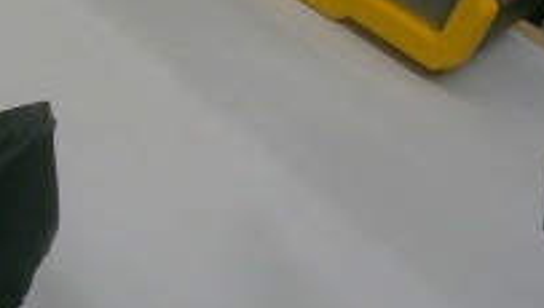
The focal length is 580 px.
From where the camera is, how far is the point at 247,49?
0.29 meters

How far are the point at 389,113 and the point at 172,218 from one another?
0.14 meters

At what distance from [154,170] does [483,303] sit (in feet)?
0.42

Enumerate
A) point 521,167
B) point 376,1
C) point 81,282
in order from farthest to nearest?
point 376,1, point 521,167, point 81,282

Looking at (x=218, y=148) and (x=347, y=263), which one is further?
(x=218, y=148)

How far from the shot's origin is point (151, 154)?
219 millimetres

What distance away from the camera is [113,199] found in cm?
19.7

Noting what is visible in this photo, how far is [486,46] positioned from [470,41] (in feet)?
0.30

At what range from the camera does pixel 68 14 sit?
0.875ft

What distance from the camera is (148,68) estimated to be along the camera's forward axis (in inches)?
10.10

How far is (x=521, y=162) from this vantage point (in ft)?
0.97

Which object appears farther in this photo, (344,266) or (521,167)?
(521,167)

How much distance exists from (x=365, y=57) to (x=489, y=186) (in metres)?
0.10

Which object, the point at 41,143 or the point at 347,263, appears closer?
the point at 41,143

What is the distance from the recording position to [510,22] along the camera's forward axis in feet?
1.19

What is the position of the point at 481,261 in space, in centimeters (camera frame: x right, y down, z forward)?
(8.1, 4.1, 23.4)

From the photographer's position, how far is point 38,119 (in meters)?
0.08

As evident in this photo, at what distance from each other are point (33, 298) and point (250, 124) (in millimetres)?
117

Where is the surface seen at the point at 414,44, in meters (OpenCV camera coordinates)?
(0.078, -0.061, 0.323)

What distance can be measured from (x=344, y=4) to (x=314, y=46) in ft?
0.14

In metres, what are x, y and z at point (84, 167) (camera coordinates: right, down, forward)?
(-0.066, 0.005, 0.203)

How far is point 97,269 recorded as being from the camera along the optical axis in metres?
0.18

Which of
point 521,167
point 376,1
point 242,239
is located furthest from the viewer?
point 376,1
